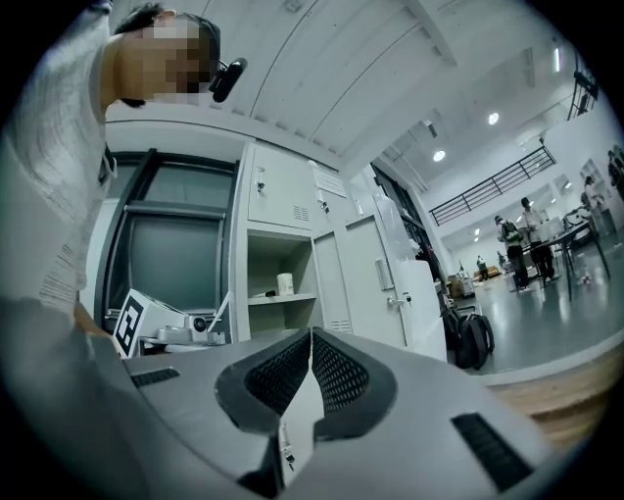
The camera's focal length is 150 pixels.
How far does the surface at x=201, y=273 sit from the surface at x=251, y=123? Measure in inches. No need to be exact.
roughly 57in
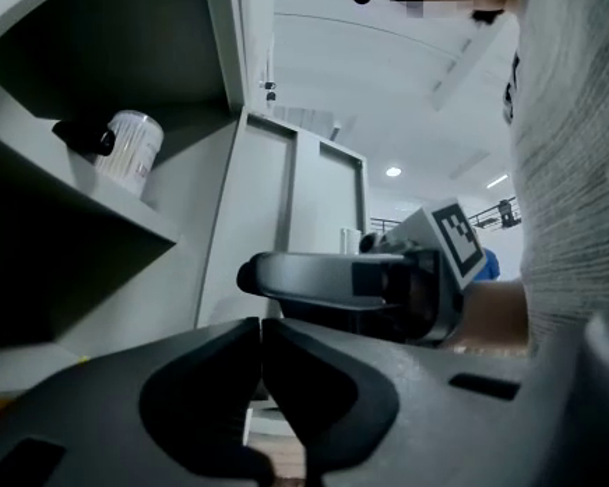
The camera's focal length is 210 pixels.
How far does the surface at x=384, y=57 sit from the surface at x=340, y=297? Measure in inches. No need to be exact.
roughly 82in
